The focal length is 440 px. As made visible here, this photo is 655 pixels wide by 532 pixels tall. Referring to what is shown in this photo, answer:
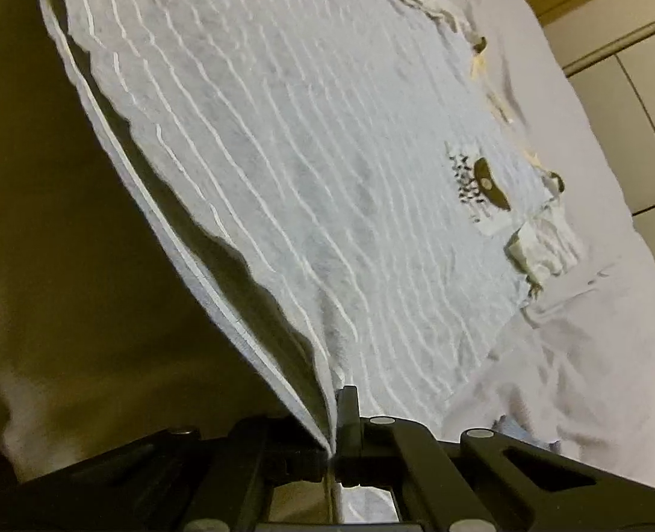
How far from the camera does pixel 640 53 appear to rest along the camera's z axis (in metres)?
1.602

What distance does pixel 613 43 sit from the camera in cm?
169.6

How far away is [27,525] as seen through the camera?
46mm

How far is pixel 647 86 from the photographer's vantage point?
5.288 feet
